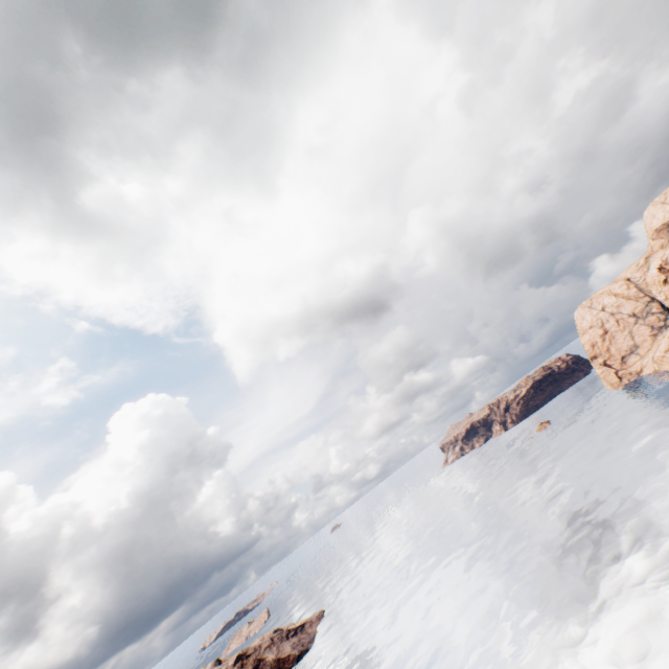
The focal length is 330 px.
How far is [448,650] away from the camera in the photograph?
51.2 metres

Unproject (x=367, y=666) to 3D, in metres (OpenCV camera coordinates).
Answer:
(6.21, 62.57, 63.06)

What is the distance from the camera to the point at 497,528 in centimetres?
7800

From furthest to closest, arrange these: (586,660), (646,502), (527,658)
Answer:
(646,502) > (527,658) > (586,660)

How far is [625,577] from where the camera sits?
40.9 metres

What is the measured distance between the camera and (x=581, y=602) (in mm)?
42031

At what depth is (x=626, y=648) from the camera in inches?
1309

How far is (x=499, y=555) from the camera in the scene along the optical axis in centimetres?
6631

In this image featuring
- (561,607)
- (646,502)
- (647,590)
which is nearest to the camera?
(647,590)

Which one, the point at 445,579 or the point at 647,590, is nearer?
the point at 647,590

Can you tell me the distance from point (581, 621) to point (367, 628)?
5556 cm

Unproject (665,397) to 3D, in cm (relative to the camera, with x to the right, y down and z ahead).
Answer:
(7807, 1492, 7894)

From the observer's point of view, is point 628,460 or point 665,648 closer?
point 665,648

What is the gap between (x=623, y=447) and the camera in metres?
70.9

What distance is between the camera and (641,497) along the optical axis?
5250 cm

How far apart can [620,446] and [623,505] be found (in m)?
24.3

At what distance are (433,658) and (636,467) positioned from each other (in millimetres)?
48217

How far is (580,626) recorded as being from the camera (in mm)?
39031

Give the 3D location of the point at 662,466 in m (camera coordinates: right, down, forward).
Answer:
(54.65, 22.05, 55.78)

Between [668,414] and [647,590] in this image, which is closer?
[647,590]

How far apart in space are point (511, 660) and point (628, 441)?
2123 inches

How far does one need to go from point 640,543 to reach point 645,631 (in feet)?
47.4

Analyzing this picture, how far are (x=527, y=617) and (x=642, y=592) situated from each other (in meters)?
15.5
